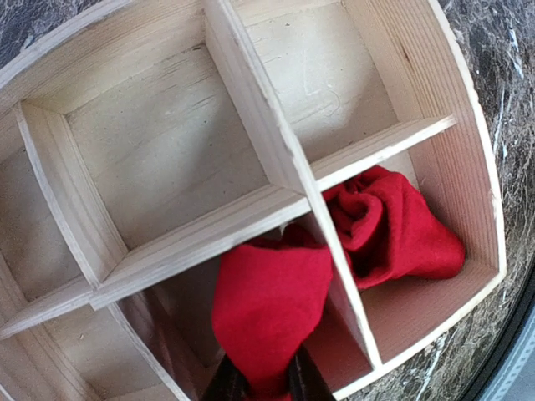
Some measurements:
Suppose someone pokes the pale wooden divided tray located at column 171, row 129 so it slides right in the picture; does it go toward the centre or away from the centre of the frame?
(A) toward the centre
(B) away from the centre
A
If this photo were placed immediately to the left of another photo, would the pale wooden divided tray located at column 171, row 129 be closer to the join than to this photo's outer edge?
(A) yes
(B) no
B
